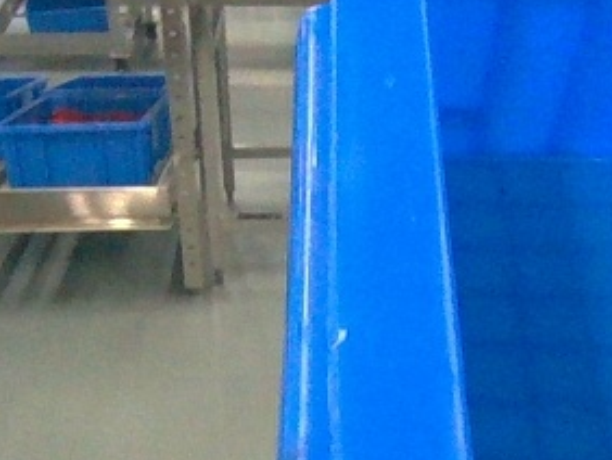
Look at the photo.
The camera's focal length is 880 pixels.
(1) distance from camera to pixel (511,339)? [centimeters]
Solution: 28.6cm
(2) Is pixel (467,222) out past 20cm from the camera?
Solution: yes
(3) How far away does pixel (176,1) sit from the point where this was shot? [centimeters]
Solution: 191.0cm
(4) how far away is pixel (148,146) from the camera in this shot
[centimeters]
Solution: 200.9cm
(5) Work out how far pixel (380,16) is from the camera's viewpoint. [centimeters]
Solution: 13.9cm
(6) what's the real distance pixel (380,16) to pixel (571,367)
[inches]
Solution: 7.0in
